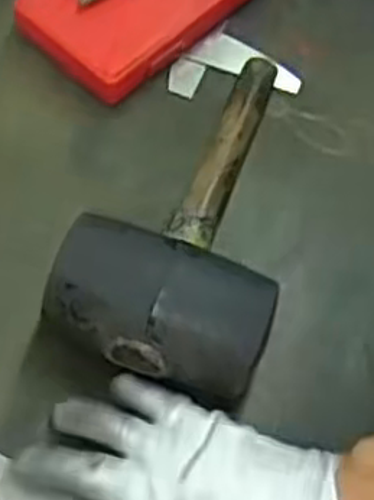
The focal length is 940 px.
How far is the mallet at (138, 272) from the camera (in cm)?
54.3
